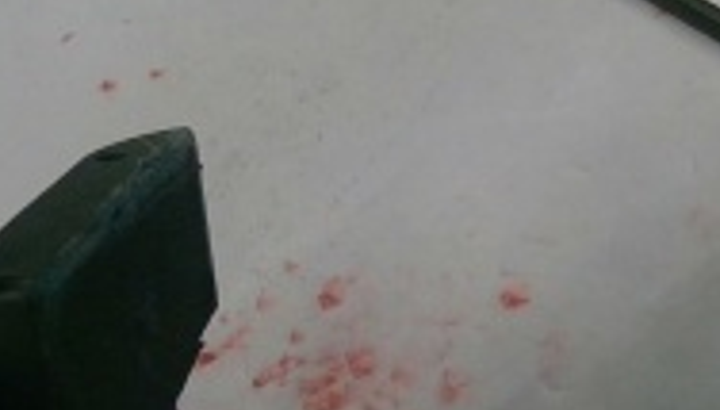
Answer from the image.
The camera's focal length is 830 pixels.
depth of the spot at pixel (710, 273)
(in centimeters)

Around 12.5 centimetres

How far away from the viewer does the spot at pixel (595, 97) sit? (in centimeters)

Around 15.0 centimetres

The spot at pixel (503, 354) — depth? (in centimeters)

Around 13.1 centimetres

